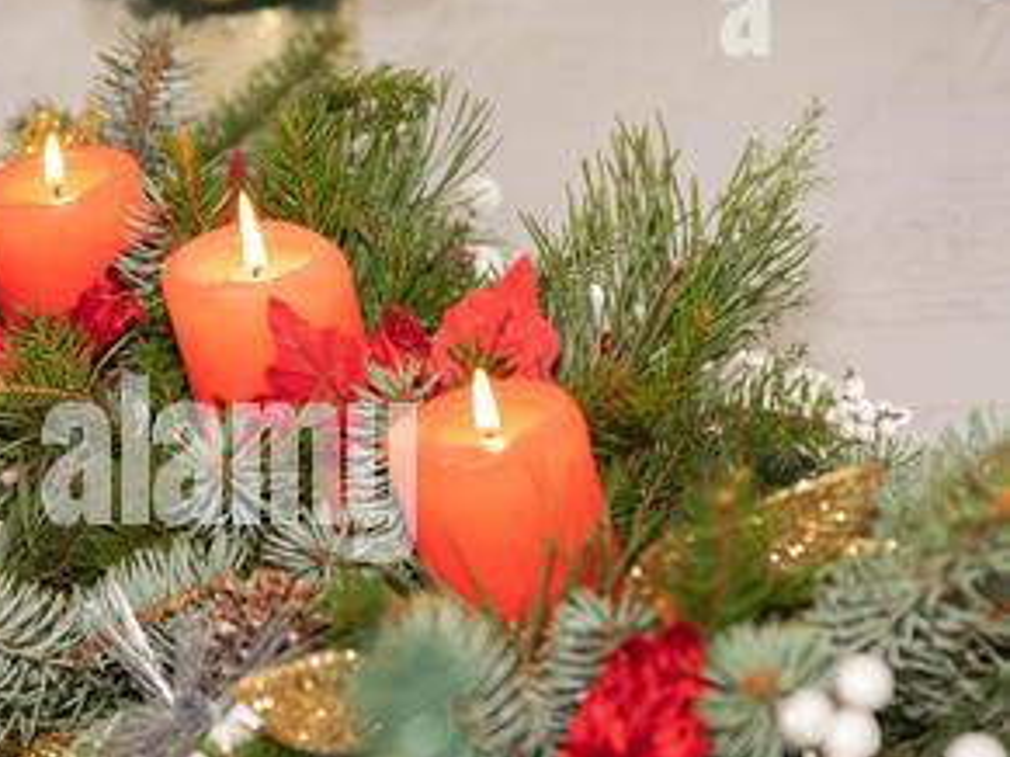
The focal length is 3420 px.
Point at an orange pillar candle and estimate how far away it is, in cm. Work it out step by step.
Pixel: (498, 491)
Edge pixels: (473, 376), (529, 612)
Span in the image = √((529 − 473)² + (612 − 376)²) = 243 px
Actual span ≈ 6.8 cm
Depth = focal length × actual span ÷ span in the image = 3420 × 6.8 ÷ 243 = 95.7 cm
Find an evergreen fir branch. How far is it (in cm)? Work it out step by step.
Pixel: (682, 317)
Edge pixels: (647, 543), (664, 133)
Span in the image = √((664 − 647)² + (543 − 133)²) = 410 px
Actual span ≈ 12.7 cm
Depth = focal length × actual span ÷ span in the image = 3420 × 12.7 ÷ 410 = 105.9 cm
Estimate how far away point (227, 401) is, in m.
1.048
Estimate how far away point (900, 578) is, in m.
0.906
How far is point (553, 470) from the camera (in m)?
0.951
